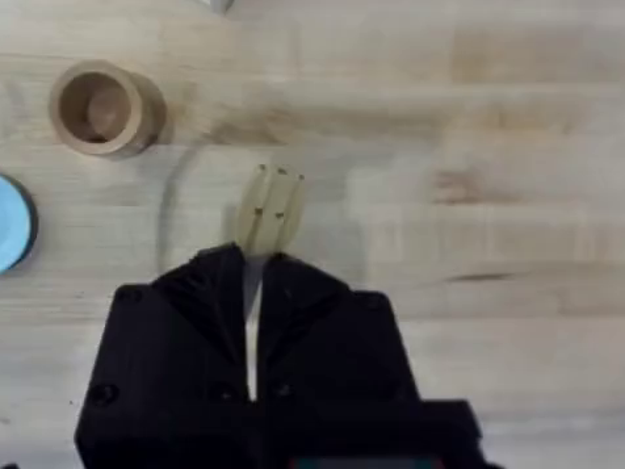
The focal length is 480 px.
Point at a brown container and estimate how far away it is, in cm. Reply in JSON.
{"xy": [103, 112], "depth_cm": 33.8}
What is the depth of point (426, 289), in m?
0.382
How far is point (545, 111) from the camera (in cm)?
37.4
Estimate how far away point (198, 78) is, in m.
0.354
